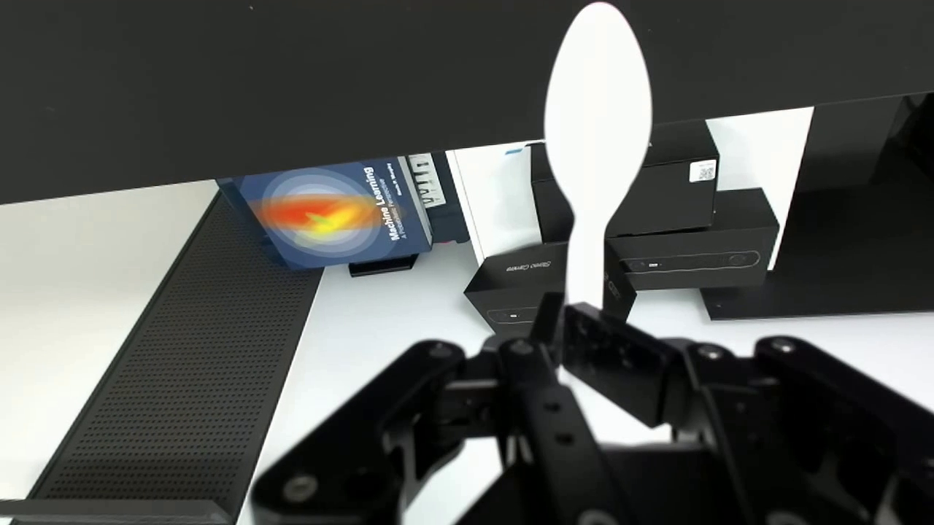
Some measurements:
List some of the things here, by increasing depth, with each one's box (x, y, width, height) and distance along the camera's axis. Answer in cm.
- black box: [529, 120, 190, 122]; 60.8 cm
- black box: [608, 188, 171, 102]; 65.4 cm
- black box: [464, 242, 172, 95]; 71.7 cm
- blue book: [217, 158, 215, 111]; 78.4 cm
- black perforated tray: [30, 197, 291, 323]; 78.9 cm

